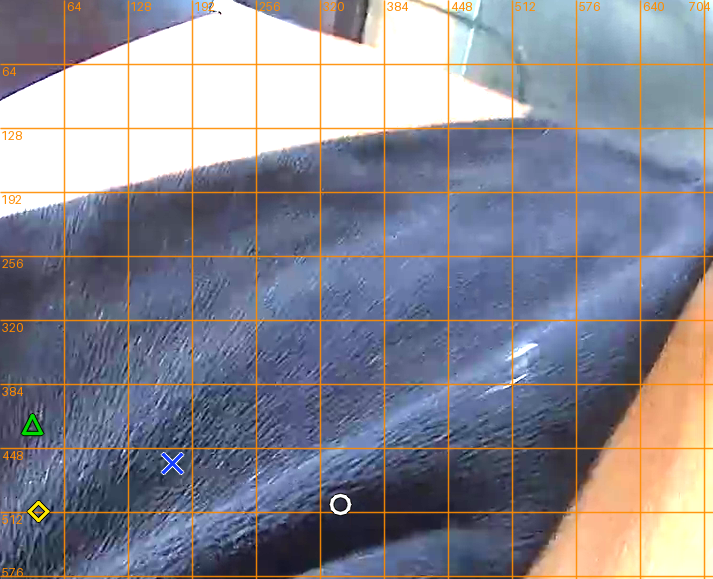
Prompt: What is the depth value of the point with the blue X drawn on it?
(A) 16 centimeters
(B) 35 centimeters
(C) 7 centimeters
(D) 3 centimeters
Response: A

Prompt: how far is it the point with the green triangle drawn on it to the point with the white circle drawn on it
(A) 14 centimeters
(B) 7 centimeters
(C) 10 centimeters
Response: C

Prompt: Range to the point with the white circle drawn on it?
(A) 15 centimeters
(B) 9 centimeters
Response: A

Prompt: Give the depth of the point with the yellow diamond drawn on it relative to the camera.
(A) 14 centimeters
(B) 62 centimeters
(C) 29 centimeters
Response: A

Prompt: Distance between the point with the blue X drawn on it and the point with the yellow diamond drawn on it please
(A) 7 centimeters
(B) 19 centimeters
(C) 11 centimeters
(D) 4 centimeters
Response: D

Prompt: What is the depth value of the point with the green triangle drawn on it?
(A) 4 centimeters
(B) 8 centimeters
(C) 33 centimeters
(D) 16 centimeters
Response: D

